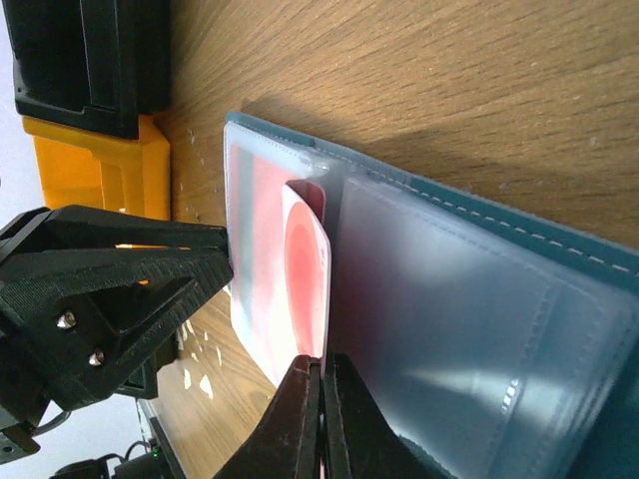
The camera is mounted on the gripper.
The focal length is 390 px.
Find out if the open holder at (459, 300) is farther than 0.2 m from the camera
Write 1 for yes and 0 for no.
0

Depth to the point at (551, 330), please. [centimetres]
6.2 cm

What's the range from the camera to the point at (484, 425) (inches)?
3.0 in

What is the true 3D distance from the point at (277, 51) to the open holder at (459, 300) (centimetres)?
10.4 cm

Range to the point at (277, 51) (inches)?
5.2 in

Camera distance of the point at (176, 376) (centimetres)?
38.8 cm

